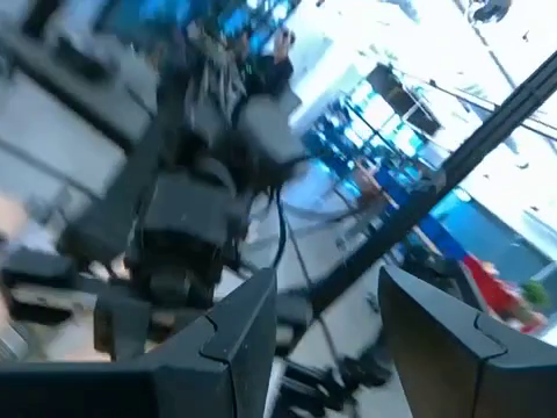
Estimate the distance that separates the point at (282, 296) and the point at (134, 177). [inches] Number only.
14.9
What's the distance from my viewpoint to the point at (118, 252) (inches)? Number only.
21.3
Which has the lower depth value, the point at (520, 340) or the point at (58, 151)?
point at (520, 340)
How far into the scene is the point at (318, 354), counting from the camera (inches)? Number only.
107.7
